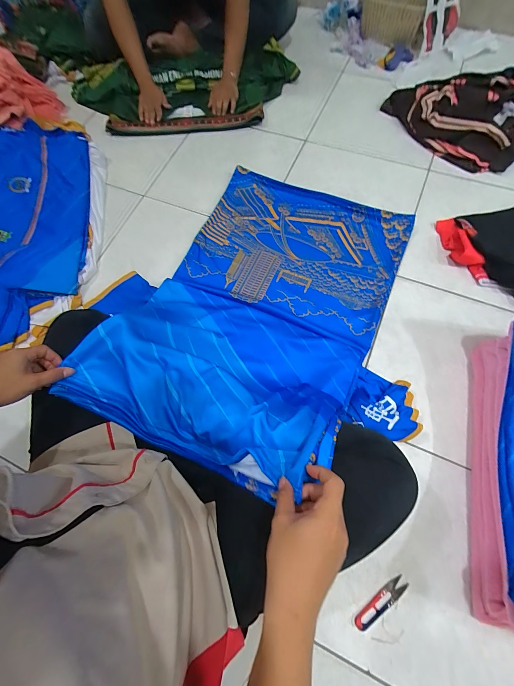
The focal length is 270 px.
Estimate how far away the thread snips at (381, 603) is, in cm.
49.0
